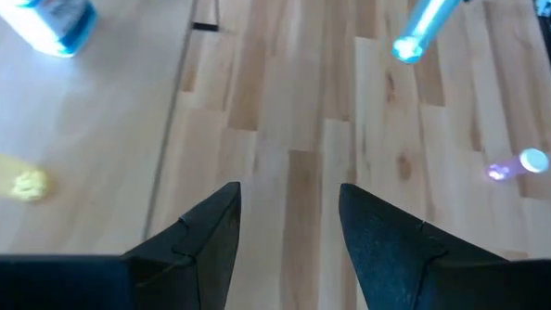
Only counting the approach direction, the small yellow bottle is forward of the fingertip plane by 5.8 cm.
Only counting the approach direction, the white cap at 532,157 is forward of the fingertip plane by 22.1 cm.
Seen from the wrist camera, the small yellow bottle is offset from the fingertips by 16.3 cm to the left.
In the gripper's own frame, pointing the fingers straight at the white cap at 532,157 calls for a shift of 29.3 cm to the right and 7.4 cm down.
